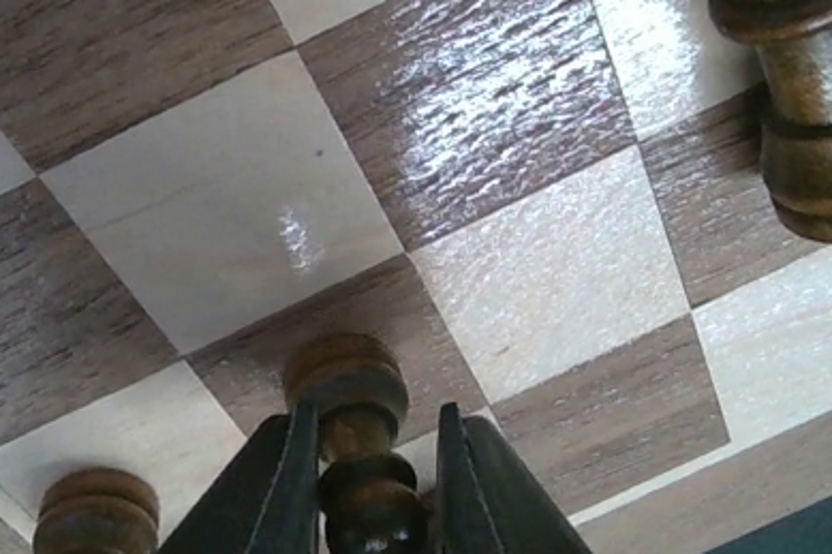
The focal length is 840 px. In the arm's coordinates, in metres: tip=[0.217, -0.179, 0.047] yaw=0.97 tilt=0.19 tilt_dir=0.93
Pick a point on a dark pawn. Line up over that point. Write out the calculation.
Dark pawn: at (368, 473)
Going straight down, the gripper lands at: (381, 457)
Gap right in the image ≈ -0.002 m
Gap up in the image ≈ 0.002 m
Image right, in the arm's axes = (cos(yaw), sin(yaw)) = (cos(0.97), sin(0.97)) = (0.565, 0.825)
Image up, in the arm's axes = (-sin(yaw), cos(yaw)) = (-0.825, 0.565)
Move = gap right * image right + gap up * image up = -0.002 * (0.565, 0.825) + 0.002 * (-0.825, 0.565) = (-0.003, -0.001) m
Target = tip + move = (0.217, -0.179) + (-0.003, -0.001) = (0.214, -0.180) m
Distance to move = sqrt((-0.003)^2 + (-0.001)^2) = 0.003 m
Already lined up (within 0.02 m)? 0.003 < 0.02, so yes
